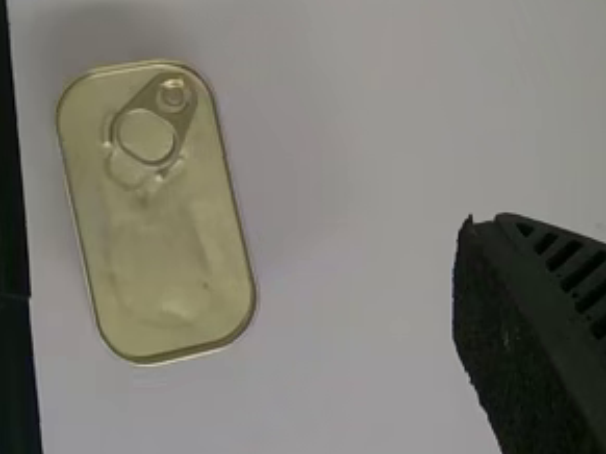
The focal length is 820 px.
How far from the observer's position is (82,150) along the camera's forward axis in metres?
0.267

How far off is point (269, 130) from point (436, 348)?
4.53 inches

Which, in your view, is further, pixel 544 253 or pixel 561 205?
pixel 561 205

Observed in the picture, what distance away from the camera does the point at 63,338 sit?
0.307 meters

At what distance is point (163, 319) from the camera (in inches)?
10.74

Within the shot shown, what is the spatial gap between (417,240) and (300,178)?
5.7cm

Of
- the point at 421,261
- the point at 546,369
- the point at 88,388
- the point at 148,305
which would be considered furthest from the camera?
the point at 421,261

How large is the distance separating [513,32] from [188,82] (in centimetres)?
16.7

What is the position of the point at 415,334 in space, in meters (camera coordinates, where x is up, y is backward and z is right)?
(-0.044, -0.349, 0.046)

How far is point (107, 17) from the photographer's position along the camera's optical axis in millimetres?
316

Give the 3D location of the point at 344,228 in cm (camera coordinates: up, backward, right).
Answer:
(0.0, -34.1, 1.7)

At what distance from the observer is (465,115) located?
360 millimetres

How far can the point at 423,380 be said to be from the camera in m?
0.349

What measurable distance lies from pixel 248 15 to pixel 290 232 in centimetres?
9.0

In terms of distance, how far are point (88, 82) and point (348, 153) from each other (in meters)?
0.120

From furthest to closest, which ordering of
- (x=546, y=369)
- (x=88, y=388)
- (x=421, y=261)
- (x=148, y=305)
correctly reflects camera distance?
1. (x=421, y=261)
2. (x=88, y=388)
3. (x=148, y=305)
4. (x=546, y=369)

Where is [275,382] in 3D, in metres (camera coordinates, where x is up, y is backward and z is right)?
(-0.062, -0.330, -0.011)

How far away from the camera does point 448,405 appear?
0.352 m

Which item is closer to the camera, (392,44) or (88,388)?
(88,388)

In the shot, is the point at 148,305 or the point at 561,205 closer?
the point at 148,305

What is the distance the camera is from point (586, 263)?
102mm

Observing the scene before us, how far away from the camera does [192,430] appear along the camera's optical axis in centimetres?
32.0

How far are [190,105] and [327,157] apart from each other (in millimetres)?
83
